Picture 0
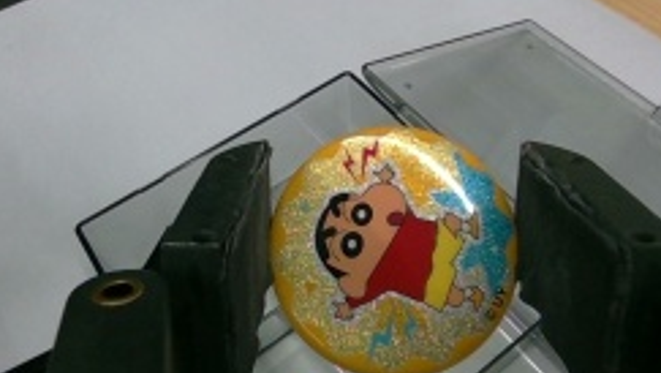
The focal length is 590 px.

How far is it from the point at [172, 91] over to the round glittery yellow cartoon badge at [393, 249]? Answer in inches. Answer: 9.7 inches.
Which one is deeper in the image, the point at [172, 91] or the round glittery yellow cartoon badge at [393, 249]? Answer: The point at [172, 91].
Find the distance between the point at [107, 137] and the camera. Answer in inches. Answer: 11.5 inches.
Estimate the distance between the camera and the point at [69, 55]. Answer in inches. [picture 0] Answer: 12.8 inches.
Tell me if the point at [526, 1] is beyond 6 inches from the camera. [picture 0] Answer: Yes.
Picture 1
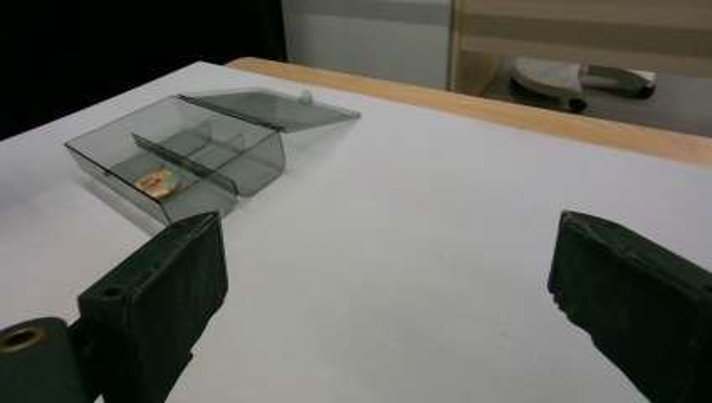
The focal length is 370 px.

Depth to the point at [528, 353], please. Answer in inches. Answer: 7.8 inches.
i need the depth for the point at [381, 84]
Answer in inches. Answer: 21.6 inches.
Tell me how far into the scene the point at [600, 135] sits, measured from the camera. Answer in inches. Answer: 14.9 inches.
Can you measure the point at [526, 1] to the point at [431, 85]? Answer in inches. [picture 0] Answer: 3.5 inches.
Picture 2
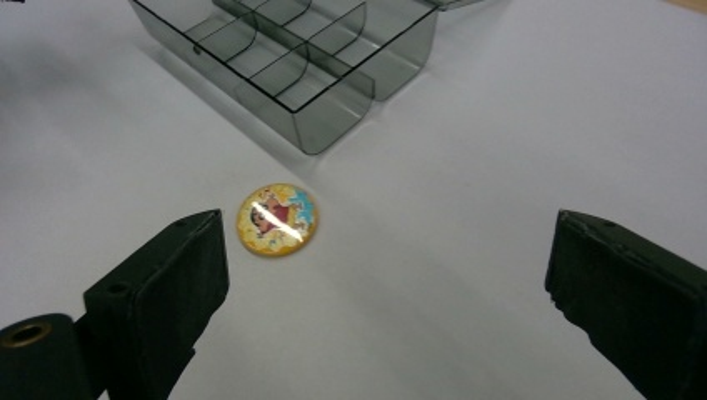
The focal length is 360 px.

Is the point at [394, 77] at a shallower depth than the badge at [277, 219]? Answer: No.
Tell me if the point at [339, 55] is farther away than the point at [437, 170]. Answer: Yes.
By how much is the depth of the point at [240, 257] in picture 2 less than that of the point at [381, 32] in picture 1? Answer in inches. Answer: 50.8 inches.
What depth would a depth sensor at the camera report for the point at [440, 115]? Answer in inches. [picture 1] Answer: 16.5 inches.
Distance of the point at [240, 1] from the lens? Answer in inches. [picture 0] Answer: 13.6 inches.
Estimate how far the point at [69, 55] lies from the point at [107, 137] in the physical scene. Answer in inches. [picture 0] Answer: 2.7 inches.
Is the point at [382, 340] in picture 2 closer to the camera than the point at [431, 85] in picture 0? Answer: Yes.
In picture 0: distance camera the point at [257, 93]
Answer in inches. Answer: 11.9 inches.
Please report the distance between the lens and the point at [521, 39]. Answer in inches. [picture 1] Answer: 47.7 inches.
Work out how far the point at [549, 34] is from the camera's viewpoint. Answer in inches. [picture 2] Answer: 10.7 inches.
